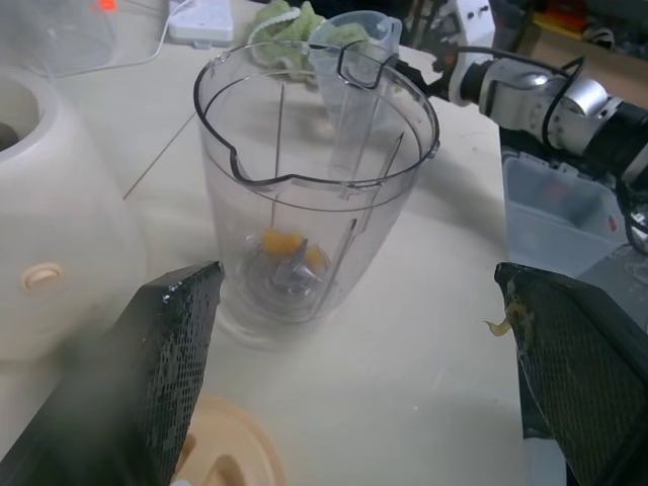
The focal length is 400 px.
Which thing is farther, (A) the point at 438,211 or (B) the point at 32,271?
(A) the point at 438,211

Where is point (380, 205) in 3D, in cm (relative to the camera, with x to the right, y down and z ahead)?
(2.7, -1.9, 19.2)

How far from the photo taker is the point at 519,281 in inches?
3.51

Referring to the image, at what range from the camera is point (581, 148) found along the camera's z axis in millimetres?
358

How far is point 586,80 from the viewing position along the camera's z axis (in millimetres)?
349

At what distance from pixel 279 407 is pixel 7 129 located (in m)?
0.241

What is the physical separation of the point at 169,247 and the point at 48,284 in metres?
0.110

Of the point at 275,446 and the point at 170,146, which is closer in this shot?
the point at 275,446

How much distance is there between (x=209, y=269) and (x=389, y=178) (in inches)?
4.17

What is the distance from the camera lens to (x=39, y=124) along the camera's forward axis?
0.209 metres

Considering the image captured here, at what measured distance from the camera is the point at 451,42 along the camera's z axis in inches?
16.23

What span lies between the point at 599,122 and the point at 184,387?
40.1cm

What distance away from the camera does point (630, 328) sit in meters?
0.064

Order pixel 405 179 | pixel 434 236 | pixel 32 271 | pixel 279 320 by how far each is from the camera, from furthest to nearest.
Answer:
pixel 434 236
pixel 279 320
pixel 32 271
pixel 405 179

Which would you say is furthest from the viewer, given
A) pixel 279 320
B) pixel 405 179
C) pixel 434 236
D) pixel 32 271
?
pixel 434 236

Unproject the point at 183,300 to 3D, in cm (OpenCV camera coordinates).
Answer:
(-2.6, 1.1, 7.3)

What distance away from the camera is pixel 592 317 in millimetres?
67

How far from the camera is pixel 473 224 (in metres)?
0.426

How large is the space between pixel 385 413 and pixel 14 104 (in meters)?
0.308

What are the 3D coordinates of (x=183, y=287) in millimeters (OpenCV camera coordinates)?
(-27, 8, 76)

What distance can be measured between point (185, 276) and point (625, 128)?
391 mm

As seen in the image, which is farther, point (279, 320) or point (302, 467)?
point (279, 320)

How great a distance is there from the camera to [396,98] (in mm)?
236
